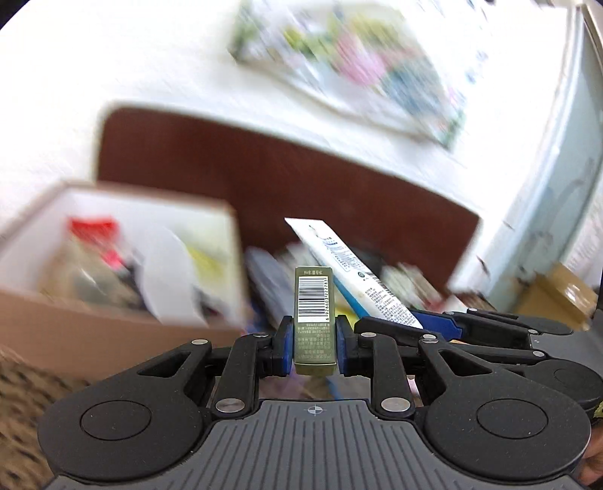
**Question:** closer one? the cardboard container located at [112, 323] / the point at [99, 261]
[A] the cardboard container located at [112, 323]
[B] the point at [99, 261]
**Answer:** A

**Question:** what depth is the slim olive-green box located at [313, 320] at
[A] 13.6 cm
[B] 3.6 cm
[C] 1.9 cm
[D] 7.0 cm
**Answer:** A

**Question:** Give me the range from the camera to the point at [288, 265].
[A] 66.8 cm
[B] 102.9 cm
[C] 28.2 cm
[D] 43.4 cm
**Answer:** D

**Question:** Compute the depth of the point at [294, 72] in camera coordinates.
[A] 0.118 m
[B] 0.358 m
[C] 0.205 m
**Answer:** B

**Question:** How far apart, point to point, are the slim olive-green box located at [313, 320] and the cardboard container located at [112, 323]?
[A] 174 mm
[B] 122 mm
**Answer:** A

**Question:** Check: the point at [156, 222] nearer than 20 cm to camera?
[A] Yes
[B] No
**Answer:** B

